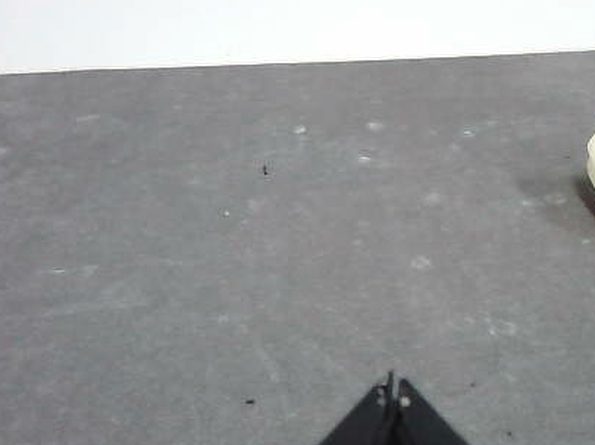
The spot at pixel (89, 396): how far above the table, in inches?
0.0 in
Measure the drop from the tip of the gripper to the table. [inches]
4.7 in
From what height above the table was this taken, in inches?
8.4 in
